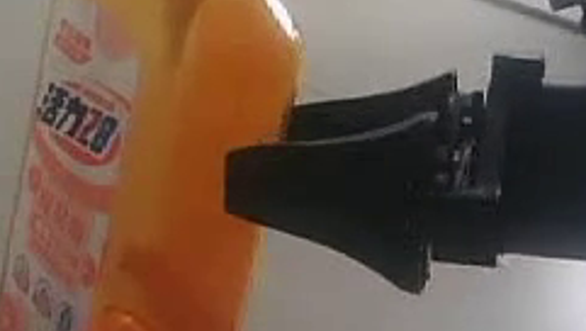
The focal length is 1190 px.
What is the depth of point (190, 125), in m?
0.361
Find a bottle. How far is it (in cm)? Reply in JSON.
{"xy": [173, 52], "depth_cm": 35.4}
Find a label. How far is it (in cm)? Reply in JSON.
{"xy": [59, 229], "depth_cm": 39.1}
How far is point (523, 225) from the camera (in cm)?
38.7
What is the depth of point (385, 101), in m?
0.414
